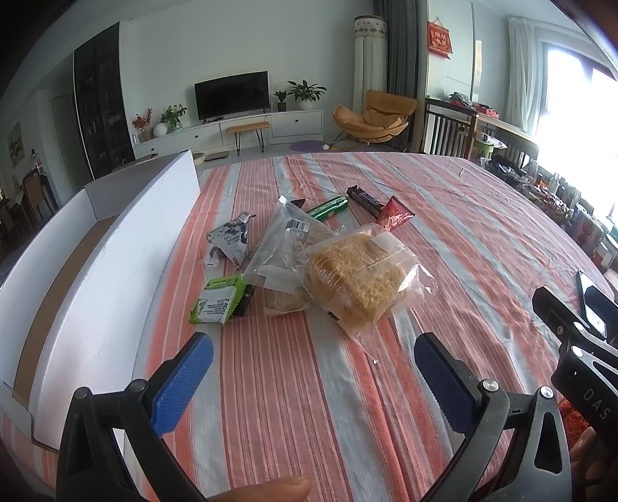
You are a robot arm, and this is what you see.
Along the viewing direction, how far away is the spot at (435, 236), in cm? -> That's 31.1 cm.
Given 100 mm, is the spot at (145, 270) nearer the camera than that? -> No
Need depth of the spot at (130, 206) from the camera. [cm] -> 20.0 cm from the camera.
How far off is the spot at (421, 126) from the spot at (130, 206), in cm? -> Close to 268.4 cm.
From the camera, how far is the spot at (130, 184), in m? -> 0.360 m.
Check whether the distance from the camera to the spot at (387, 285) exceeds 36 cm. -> No
